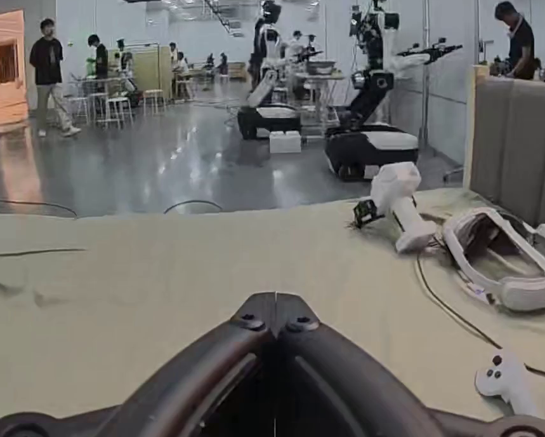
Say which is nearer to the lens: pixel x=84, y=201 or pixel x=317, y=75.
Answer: Pixel x=84, y=201 sits closer.
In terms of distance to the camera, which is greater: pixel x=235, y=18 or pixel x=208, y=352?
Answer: Probably pixel x=235, y=18.
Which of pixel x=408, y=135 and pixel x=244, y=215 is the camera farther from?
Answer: Pixel x=408, y=135 is more distant.
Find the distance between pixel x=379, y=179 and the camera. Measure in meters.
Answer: I'd say 0.79 metres.
